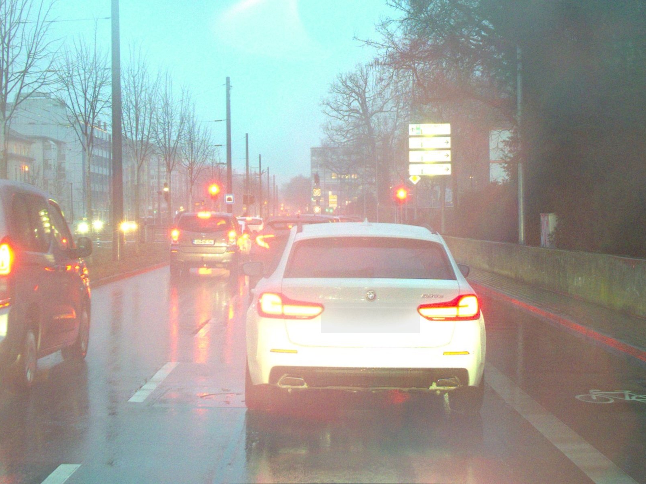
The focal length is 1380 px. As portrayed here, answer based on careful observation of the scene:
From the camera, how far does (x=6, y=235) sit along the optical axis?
10.5m

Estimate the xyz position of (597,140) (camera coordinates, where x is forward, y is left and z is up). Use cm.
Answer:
(2903, -578, 213)

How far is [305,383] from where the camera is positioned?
976 cm

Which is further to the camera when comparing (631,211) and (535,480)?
(631,211)

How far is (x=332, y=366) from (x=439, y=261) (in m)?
1.06

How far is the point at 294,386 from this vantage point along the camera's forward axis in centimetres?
976

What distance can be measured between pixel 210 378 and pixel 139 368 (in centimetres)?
96

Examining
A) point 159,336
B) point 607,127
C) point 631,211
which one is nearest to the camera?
point 159,336

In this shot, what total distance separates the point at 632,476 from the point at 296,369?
8.52 feet

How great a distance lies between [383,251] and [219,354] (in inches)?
54.3

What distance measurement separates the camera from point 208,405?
385 inches

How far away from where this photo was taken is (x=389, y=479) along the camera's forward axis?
9.67m

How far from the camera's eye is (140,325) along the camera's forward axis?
32.3 ft

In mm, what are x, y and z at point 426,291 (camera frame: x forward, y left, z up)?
(9821, -738, -346)

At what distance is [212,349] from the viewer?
9.81m

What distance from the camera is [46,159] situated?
34.5 feet

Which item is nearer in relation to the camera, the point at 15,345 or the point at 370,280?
the point at 370,280

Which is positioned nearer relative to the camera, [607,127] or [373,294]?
[373,294]

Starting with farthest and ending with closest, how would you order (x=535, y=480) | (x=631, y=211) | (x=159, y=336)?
(x=631, y=211)
(x=159, y=336)
(x=535, y=480)

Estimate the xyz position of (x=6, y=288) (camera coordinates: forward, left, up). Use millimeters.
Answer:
(10517, 2403, -349)

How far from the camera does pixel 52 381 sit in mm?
10526

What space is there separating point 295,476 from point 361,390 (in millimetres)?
752

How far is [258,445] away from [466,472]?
1.48m
